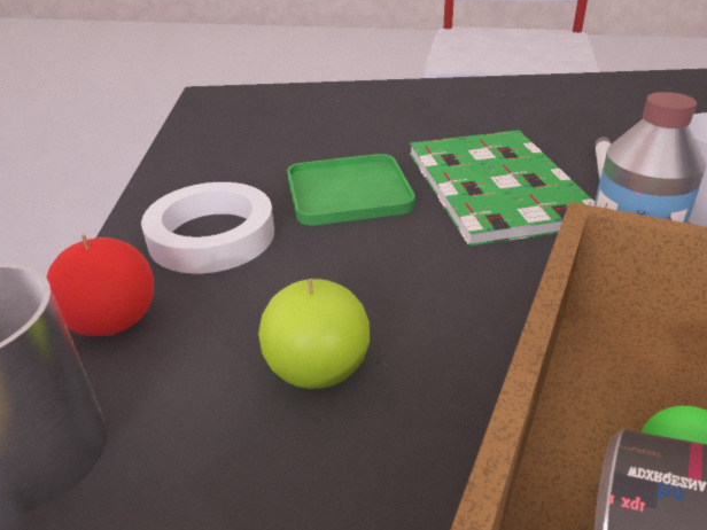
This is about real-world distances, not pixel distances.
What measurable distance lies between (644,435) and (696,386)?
0.456 feet

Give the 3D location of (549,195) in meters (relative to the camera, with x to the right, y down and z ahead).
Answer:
(0.175, -0.062, 0.543)

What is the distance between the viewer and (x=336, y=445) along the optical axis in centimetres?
34.7

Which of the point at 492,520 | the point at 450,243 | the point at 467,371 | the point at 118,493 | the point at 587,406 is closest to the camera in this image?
the point at 492,520

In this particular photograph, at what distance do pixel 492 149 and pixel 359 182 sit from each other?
145 mm

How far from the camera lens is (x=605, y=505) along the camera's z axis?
0.776 ft

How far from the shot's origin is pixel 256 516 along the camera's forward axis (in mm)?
313

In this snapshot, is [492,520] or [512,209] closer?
[492,520]

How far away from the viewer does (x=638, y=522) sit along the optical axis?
0.751 feet

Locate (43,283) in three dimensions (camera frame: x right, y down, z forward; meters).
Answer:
(-0.156, 0.009, 0.306)

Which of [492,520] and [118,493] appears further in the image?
[118,493]

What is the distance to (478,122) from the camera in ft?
2.33

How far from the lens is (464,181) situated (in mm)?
569

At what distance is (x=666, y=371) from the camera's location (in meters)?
0.38

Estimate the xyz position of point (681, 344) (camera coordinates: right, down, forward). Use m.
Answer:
(0.216, 0.053, 0.399)

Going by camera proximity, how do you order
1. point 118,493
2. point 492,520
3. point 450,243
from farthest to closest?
point 450,243 > point 118,493 > point 492,520

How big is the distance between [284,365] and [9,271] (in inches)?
6.06

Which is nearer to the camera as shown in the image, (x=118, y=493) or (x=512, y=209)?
(x=118, y=493)

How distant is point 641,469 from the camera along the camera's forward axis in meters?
0.24

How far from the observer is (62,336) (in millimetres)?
307

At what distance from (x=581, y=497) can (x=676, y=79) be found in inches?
27.12
